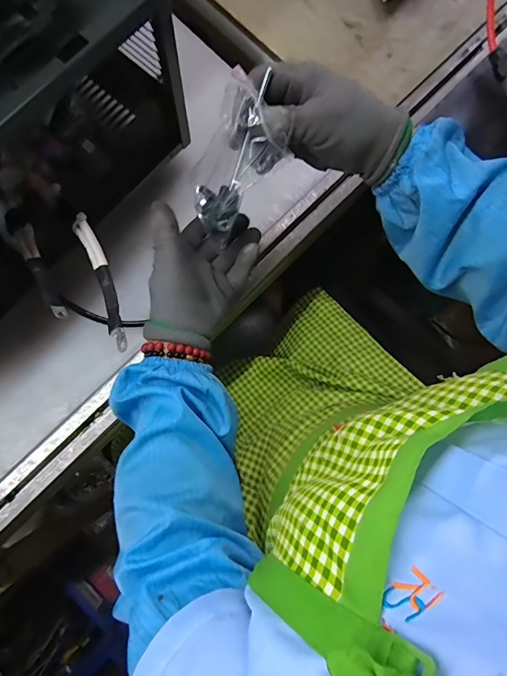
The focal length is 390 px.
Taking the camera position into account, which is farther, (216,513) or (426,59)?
(426,59)

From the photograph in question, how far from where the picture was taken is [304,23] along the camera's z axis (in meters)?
0.55

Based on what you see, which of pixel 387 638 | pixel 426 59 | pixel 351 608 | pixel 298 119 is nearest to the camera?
pixel 387 638

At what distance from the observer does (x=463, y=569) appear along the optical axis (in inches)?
6.71

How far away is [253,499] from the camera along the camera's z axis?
1.636 ft

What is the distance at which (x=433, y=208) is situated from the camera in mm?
321

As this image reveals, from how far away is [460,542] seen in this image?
0.594 ft

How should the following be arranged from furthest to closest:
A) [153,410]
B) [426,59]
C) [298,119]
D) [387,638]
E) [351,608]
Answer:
[426,59], [153,410], [298,119], [351,608], [387,638]

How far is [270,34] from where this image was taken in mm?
545

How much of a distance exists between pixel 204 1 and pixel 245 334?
32.69 inches

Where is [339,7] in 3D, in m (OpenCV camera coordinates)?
(0.122, -0.472, 0.553)

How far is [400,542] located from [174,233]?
0.984ft

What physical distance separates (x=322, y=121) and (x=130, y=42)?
0.807ft

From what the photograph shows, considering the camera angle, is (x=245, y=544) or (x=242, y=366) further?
(x=242, y=366)

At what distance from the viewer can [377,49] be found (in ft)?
1.77

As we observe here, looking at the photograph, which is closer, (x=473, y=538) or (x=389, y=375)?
(x=473, y=538)

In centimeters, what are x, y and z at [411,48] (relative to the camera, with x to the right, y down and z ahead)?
(22.3, -40.8, 54.7)

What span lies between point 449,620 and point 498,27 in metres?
0.77

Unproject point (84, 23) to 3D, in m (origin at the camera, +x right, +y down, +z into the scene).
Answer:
(-0.124, -0.231, 0.285)

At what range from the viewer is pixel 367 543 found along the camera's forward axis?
183 mm

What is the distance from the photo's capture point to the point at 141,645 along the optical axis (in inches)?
9.54

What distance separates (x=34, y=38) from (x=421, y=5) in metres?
0.56

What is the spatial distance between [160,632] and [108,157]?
1.531ft
